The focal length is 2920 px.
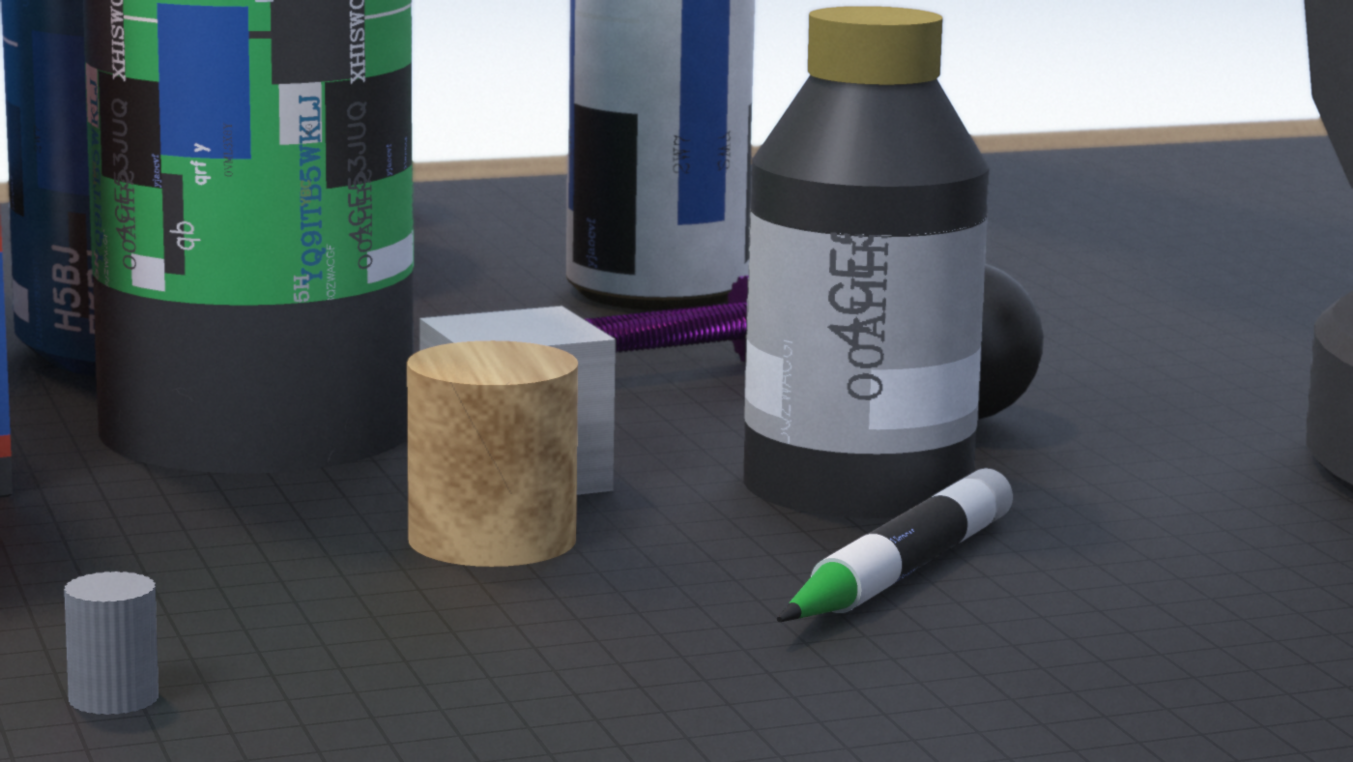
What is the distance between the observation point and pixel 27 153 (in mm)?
739

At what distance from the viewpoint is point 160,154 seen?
65.5 cm

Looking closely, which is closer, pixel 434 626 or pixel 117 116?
pixel 434 626

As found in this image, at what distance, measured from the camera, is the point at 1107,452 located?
703 millimetres

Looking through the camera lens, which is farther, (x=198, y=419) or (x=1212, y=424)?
(x=1212, y=424)

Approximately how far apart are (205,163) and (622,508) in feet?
0.398

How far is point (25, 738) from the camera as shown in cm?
51.9

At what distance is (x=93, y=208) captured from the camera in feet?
2.229

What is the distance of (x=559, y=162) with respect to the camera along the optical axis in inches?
217.56

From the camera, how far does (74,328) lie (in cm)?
74.1

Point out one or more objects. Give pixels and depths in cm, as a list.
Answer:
- bottle (865, 276): 63.5 cm
- cylinder (492, 453): 60.6 cm

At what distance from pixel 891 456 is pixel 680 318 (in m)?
0.126

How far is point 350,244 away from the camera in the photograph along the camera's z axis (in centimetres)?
66.8

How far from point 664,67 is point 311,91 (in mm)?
173

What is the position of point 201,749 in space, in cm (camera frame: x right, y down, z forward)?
(-8.4, 6.5, 51.5)

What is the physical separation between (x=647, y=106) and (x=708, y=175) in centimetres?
2.7

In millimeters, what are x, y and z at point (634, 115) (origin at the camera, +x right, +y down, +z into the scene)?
(-12, -74, 811)

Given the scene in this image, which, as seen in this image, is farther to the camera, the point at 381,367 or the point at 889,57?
the point at 381,367
